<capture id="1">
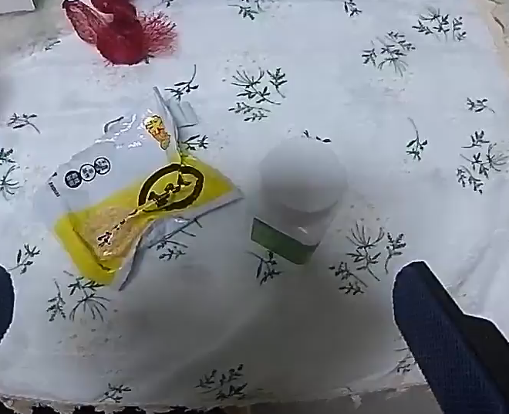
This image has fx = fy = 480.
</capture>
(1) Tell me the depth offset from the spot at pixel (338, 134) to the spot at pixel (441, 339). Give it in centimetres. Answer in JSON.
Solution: {"result_cm": -20.3}
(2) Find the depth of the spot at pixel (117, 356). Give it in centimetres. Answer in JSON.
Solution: {"result_cm": 23.7}
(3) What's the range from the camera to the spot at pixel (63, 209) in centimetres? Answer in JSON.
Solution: {"result_cm": 25.8}
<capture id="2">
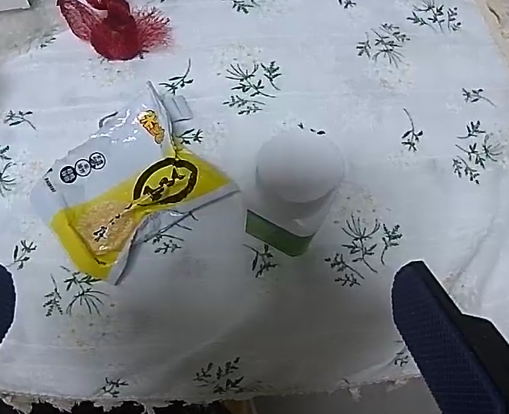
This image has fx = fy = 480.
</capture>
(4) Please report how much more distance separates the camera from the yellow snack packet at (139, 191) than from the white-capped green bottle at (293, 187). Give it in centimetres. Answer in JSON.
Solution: {"result_cm": 5.6}
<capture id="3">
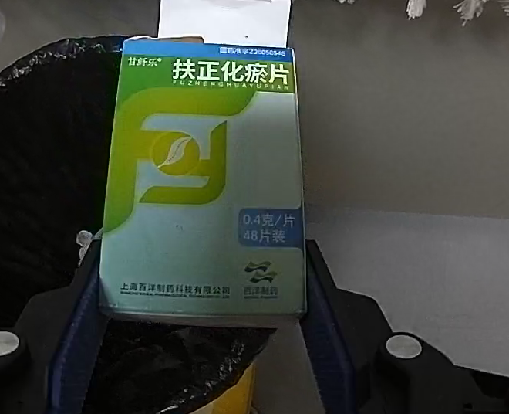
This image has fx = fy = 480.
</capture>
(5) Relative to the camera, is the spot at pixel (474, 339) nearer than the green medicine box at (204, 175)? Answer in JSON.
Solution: {"result": false}
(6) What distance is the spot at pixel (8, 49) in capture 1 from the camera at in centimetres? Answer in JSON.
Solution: {"result_cm": 30.6}
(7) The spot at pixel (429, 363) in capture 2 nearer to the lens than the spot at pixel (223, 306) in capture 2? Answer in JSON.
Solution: {"result": true}
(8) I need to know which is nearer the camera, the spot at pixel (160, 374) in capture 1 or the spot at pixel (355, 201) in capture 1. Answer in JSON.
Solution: {"result": "spot at pixel (160, 374) in capture 1"}
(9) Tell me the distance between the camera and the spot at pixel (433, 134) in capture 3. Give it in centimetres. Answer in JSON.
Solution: {"result_cm": 44.6}
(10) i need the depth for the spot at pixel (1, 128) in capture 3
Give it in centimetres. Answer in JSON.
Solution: {"result_cm": 34.4}
